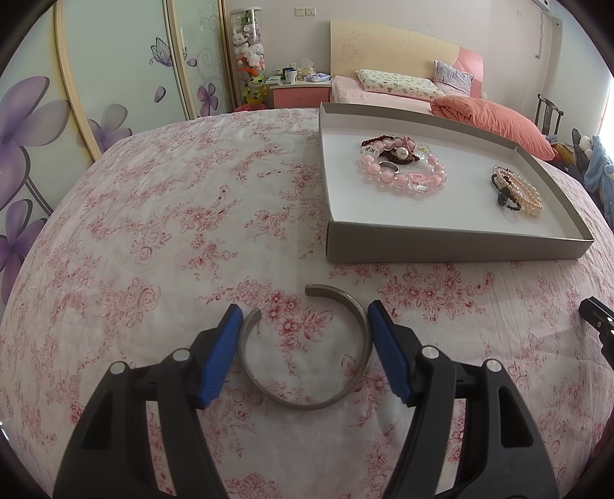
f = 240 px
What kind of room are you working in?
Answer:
I'm in a bedroom.
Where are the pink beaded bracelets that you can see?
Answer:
They are in the shallow tray with the white inside.
Camera-to-tray at x=441, y=242 range?
Answer:
Approximately 4.8 in.
How much distance separates the camera from pixel x=184, y=314?
Answer:
About 4.9 in.
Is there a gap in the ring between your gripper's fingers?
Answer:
Yes, it's an open ring.
